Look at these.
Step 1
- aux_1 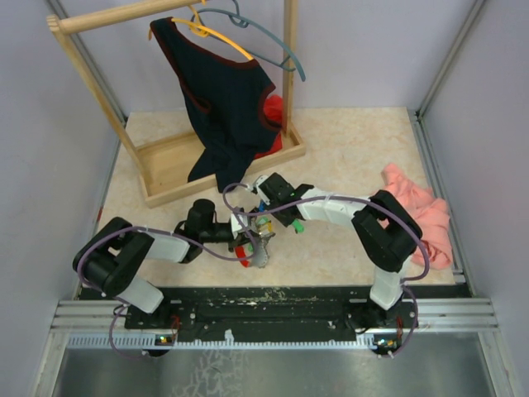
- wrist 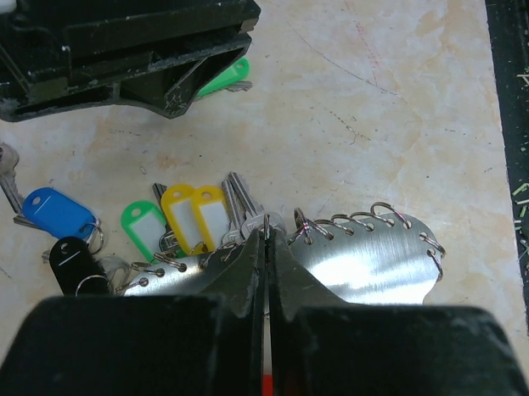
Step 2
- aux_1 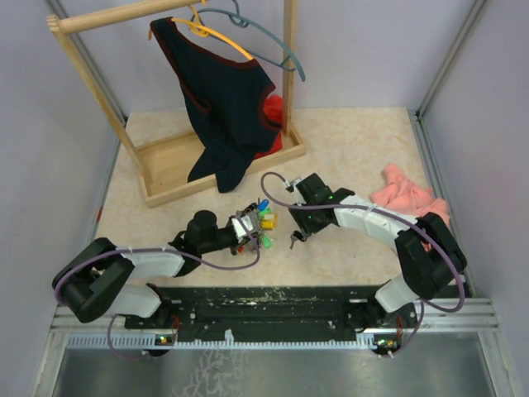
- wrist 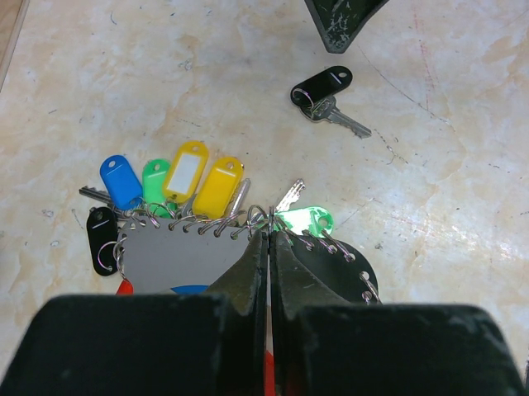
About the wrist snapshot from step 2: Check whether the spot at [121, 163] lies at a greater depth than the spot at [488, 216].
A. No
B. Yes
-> B. Yes
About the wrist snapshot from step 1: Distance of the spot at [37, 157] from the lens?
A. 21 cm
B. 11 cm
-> A. 21 cm
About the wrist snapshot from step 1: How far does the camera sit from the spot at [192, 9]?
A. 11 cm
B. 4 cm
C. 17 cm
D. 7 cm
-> A. 11 cm
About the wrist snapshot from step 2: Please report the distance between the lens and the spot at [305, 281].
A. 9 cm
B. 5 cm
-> A. 9 cm
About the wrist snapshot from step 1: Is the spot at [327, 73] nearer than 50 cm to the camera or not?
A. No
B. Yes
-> B. Yes
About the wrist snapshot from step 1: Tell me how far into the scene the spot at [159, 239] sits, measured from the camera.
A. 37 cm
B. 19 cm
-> B. 19 cm
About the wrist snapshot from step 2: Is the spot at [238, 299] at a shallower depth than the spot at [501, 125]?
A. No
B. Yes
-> B. Yes
